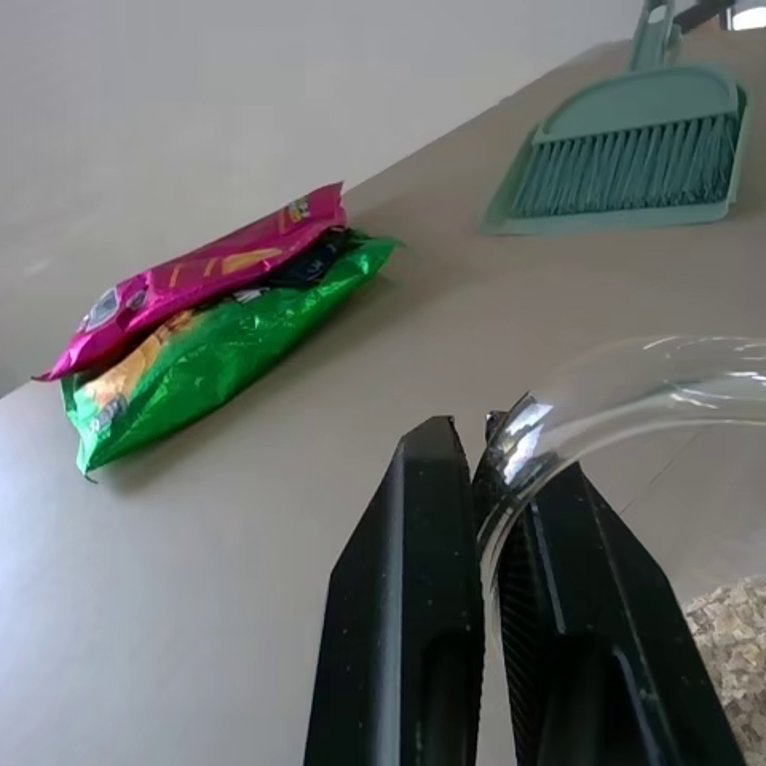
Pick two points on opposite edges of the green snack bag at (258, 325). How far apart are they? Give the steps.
Actual size ≈ 18.9 cm
Endpoints: (77, 428), (391, 251)
Apparent size = √((391 - 77)² + (428 - 251)²) = 360 px
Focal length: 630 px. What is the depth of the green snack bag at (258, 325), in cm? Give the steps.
Depth = focal length · actual size / apparent size = 630 · 18.9 / 360 = 33.1 cm
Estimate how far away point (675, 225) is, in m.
0.311
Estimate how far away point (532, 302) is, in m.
0.299
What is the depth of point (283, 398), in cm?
30.4
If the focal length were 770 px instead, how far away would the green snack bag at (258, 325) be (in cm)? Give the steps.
Depth = focal length · actual size / apparent size = 770 · 18.9 / 360 = 40.4 cm
